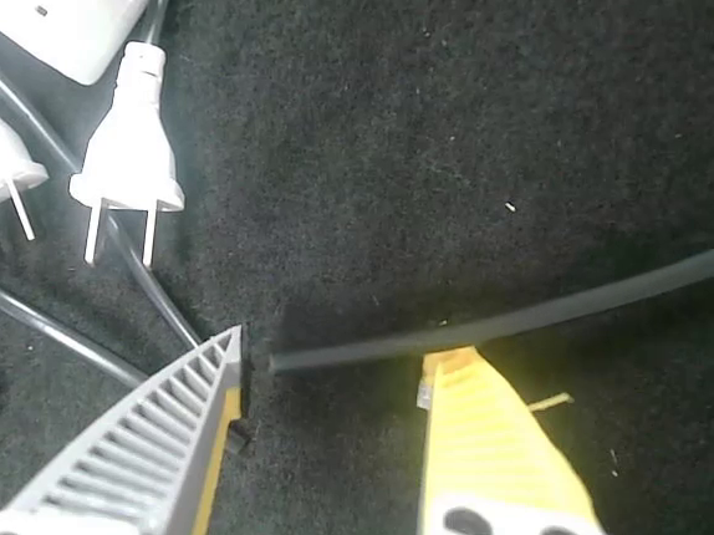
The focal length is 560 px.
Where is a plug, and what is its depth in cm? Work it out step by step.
Position in the image: (129, 162)
Edge pixels: (83, 162), (171, 150)
Apparent size = √((171 − 83)² + (162 − 150)²) = 89 px
Actual size ≈ 2.0 cm
Depth = focal length × actual size ÷ apparent size = 560 × 2.0 ÷ 89 = 12.6 cm
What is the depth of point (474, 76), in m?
0.126
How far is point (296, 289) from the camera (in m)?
0.132
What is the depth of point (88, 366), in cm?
14.3
